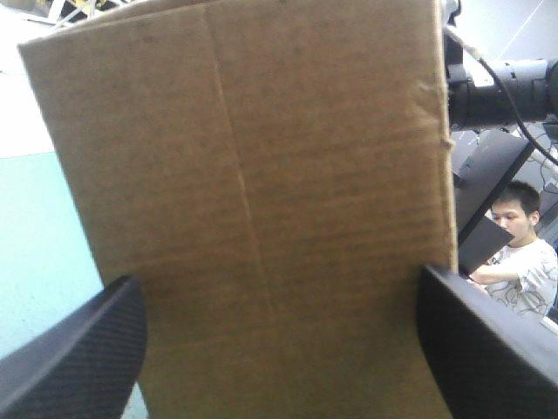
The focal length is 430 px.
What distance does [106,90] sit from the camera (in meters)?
0.11

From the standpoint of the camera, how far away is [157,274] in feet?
0.40

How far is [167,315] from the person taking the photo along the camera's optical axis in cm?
12.6

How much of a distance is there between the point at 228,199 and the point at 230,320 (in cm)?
3.7

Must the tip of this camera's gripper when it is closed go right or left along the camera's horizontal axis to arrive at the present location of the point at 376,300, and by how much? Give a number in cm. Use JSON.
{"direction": "right", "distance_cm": 2.7}

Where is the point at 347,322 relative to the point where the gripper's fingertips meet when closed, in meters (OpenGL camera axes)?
(0.019, -0.007, -0.004)

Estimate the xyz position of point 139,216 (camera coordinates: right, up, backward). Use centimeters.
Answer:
(-3.7, -0.8, -11.8)

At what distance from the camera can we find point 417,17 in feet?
0.33

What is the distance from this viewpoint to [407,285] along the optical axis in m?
0.12

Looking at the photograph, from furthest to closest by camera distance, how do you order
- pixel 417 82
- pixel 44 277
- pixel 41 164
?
1. pixel 41 164
2. pixel 44 277
3. pixel 417 82

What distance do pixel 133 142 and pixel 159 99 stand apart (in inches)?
0.52

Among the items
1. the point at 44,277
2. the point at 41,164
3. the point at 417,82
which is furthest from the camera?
the point at 41,164

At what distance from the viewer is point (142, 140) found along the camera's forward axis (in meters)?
0.11

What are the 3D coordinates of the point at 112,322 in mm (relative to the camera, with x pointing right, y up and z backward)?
(-37, -30, -98)

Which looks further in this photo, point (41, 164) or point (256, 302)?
point (41, 164)

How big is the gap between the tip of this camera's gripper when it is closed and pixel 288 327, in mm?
11

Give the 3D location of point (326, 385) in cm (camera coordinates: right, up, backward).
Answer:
(1.5, -5.9, -13.1)

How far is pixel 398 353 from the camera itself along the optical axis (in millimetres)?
126

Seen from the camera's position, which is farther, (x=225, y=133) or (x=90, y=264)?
(x=90, y=264)

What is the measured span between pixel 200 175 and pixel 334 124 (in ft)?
0.12

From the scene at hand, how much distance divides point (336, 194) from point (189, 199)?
0.04 meters

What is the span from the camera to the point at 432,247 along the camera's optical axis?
116 mm

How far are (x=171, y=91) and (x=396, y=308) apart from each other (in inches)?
3.33

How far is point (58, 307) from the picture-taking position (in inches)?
18.67

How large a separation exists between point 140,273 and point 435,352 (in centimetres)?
8.1

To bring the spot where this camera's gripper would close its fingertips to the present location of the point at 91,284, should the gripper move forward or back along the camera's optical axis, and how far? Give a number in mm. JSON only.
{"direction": "forward", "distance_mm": 405}

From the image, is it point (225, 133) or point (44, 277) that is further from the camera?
point (44, 277)
